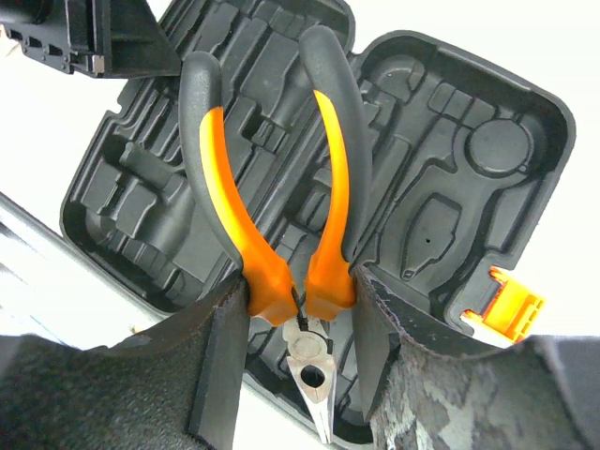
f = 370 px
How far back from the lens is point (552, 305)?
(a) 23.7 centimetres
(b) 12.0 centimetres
(a) 23.7 centimetres

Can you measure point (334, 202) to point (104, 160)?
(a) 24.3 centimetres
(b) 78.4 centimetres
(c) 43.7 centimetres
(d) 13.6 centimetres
(a) 24.3 centimetres

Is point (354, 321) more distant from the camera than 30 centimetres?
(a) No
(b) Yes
(a) No

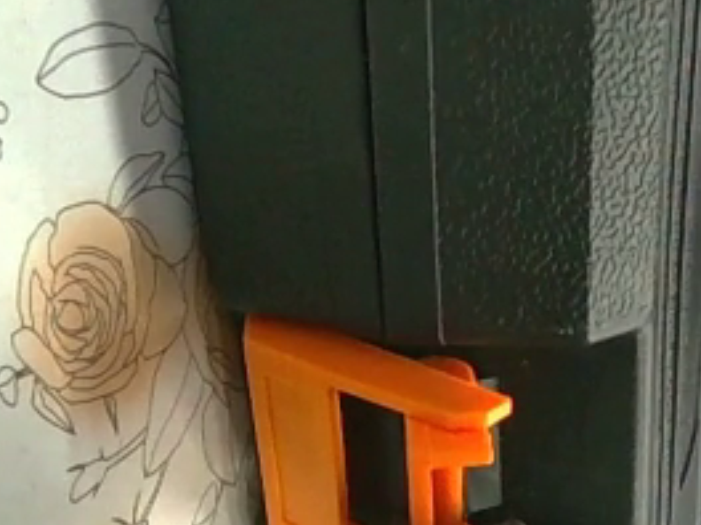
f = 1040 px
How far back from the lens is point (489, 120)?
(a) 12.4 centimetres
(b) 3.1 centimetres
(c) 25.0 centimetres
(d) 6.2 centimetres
(a) 12.4 centimetres

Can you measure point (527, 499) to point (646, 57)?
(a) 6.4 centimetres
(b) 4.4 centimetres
(a) 6.4 centimetres

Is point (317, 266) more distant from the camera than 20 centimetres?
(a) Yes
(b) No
(b) No

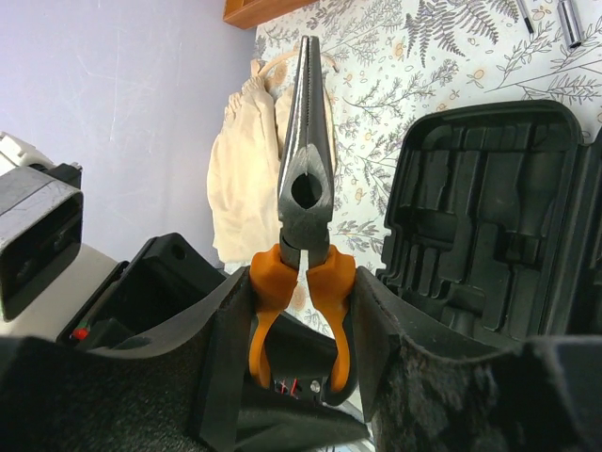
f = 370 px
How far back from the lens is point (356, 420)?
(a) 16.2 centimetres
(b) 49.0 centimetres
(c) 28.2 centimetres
(a) 16.2 centimetres

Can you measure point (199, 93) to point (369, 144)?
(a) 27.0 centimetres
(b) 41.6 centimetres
(b) 41.6 centimetres

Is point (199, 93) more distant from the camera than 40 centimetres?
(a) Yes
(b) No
(a) Yes

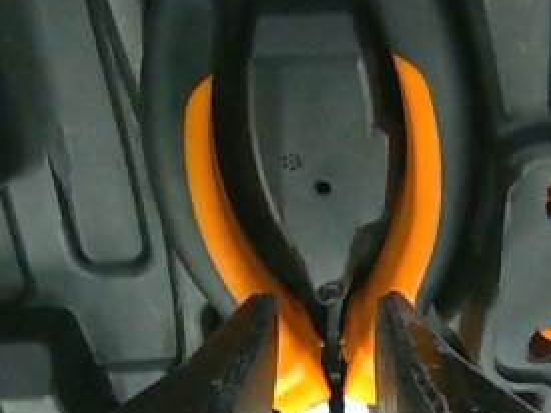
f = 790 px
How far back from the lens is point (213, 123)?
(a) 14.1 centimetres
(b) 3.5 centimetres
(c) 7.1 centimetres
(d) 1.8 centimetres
(a) 14.1 centimetres

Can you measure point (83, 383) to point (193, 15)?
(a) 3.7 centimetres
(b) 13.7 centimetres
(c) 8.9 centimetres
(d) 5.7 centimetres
(c) 8.9 centimetres

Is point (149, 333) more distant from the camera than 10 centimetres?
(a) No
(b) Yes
(b) Yes

